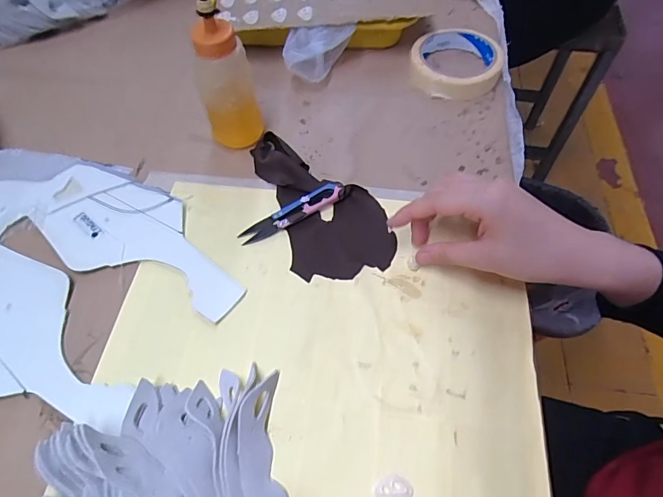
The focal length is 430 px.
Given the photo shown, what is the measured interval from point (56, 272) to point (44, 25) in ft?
1.172

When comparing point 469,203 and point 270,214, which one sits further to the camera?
point 270,214

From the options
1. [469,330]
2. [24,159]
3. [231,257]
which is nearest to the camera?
[469,330]

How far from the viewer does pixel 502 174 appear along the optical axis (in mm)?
406

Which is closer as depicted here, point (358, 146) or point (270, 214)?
point (270, 214)

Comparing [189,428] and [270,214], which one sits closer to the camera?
[189,428]

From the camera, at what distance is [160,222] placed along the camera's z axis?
37.6 centimetres

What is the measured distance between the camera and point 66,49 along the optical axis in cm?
51.9

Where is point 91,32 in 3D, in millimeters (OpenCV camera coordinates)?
(-303, -273, 544)

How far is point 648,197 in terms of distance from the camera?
1.293 meters

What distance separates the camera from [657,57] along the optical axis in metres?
1.589

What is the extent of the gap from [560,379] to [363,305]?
89.7cm

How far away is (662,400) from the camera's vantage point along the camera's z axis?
970 millimetres

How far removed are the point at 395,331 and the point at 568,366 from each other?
896mm

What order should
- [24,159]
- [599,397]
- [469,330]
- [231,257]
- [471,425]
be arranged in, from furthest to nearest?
[599,397]
[24,159]
[231,257]
[469,330]
[471,425]

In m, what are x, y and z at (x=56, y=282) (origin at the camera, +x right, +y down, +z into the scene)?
(-0.222, 0.027, 0.347)

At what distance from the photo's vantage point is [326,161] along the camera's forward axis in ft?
1.353

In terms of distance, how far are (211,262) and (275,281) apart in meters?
0.057

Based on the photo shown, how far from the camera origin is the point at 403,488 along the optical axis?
10.66 inches

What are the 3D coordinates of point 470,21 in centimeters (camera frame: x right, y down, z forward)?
(17.3, -28.2, 53.5)

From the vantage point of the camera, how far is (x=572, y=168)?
4.219 ft

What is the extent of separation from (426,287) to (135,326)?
0.752ft

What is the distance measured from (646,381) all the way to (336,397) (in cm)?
101.6
